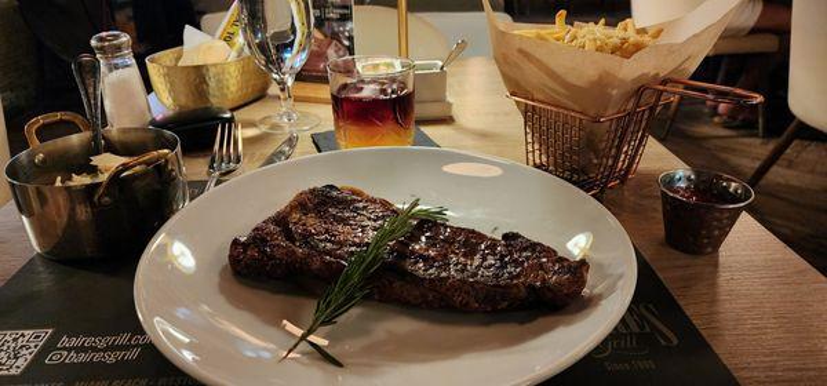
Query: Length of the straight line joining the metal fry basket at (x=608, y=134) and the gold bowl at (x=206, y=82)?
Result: That's roughly 41.4cm.
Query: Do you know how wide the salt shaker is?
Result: About 3.7cm across.
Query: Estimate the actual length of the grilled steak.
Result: Looks like 20.7cm.
